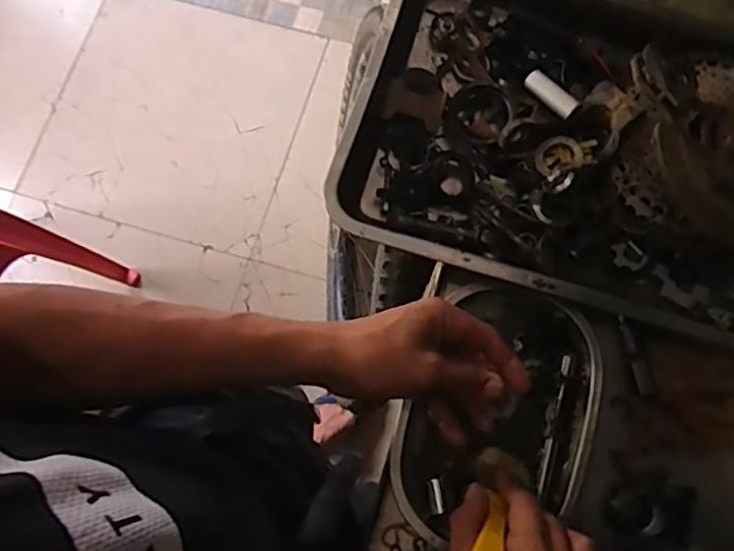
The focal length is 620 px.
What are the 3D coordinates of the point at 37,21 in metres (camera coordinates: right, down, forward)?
(-0.836, -0.650, 1.643)

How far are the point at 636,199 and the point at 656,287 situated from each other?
79 mm

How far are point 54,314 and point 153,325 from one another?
57 mm

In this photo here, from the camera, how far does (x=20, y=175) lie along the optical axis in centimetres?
154.9

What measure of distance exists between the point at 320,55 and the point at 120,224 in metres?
0.636

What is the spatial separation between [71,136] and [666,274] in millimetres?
1470

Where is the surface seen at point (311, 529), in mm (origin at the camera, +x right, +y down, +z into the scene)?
(-38, 182, 464)

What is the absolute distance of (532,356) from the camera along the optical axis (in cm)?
53.1

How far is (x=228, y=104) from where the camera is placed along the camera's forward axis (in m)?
1.567

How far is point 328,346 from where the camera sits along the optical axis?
0.427 metres

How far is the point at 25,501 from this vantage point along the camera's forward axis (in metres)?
0.269

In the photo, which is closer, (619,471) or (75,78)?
(619,471)

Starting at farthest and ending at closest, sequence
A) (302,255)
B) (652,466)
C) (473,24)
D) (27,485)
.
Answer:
(302,255)
(473,24)
(652,466)
(27,485)

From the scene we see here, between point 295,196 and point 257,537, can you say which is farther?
point 295,196

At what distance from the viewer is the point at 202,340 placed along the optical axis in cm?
42.7

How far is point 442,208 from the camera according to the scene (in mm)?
551

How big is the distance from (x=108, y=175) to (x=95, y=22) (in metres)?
0.405

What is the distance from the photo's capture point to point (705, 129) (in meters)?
0.496

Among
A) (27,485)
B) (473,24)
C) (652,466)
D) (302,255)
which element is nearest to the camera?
(27,485)

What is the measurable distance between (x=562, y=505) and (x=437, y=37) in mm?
433

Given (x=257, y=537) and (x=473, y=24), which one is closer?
(x=257, y=537)

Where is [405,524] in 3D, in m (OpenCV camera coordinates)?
(0.033, 0.206, 0.529)

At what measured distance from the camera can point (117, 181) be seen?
1543 mm
